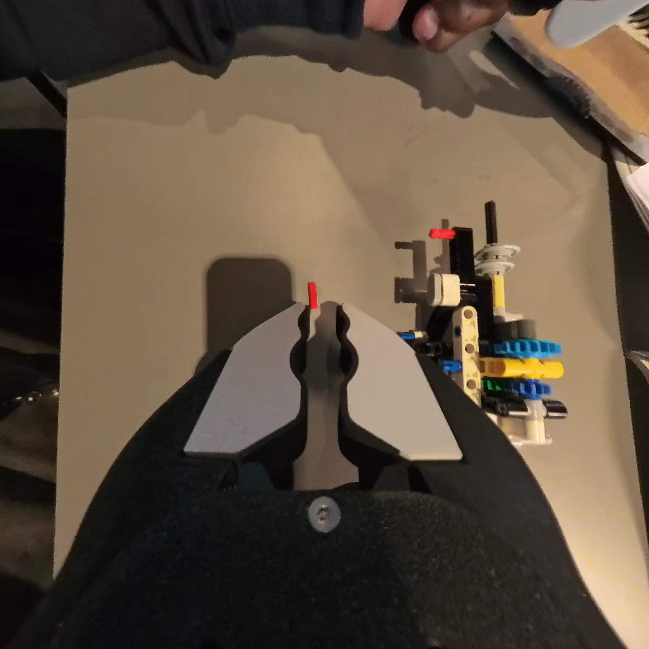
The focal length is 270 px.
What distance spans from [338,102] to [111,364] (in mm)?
209

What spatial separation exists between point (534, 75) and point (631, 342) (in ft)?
0.65

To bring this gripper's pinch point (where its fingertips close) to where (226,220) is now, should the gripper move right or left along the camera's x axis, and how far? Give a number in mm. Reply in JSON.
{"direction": "left", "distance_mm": 58}

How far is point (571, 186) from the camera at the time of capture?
7.34 inches

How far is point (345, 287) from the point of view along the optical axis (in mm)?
163

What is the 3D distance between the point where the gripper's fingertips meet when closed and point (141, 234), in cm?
11.3

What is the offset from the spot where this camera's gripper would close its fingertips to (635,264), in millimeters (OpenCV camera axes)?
(210, -32, 39)

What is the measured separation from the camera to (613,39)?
203mm

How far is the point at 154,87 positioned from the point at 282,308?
0.16 metres

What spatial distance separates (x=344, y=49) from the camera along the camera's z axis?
183 mm

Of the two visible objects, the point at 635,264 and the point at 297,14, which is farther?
the point at 635,264

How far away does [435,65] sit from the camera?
7.43 inches

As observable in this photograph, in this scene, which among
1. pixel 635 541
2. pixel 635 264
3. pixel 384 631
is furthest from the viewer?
pixel 635 264

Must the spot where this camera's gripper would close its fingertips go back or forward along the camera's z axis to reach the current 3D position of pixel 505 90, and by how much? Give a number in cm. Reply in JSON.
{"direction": "forward", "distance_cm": 4.7}

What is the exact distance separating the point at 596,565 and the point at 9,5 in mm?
419

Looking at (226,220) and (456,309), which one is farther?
(226,220)

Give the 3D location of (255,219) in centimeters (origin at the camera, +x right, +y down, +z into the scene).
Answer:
(-4.1, -6.3, 16.3)

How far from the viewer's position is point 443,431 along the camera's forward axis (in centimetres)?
7.0

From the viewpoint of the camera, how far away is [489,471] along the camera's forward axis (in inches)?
2.41

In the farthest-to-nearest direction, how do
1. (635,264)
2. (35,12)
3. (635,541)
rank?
1. (635,264)
2. (635,541)
3. (35,12)

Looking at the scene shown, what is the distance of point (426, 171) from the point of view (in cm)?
17.8

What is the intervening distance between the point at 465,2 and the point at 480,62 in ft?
0.21

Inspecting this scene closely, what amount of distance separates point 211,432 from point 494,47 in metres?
0.30

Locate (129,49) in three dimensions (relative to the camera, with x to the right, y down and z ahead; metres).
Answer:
(-0.113, -0.159, 0.158)

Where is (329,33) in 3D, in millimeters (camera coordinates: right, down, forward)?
(3, -177, 166)

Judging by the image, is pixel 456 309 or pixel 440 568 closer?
pixel 440 568

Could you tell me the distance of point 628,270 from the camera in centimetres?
18.2
